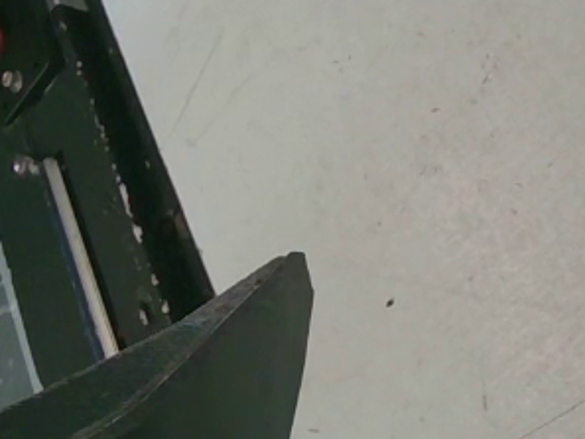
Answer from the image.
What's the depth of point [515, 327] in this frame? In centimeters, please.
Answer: Roughly 32.4cm.
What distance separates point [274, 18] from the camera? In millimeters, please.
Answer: About 436mm.
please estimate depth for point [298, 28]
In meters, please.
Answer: The depth is 0.424m.
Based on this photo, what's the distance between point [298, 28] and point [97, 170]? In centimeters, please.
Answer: About 17.0cm, straight-line.
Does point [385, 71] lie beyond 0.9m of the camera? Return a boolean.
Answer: false
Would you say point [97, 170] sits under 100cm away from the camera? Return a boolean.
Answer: true
